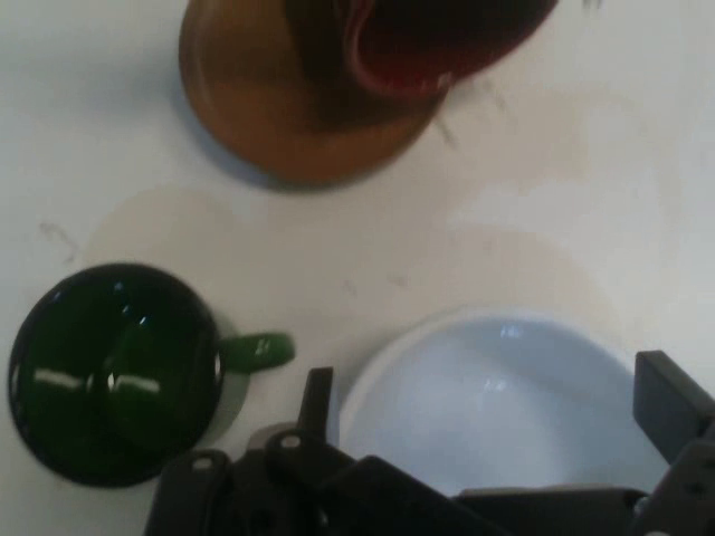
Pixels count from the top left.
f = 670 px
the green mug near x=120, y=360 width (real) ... 9.3 centimeters
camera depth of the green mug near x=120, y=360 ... 34.6 centimeters
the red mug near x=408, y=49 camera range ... 33.4 centimeters
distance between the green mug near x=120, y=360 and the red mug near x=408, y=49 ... 21.3 centimeters
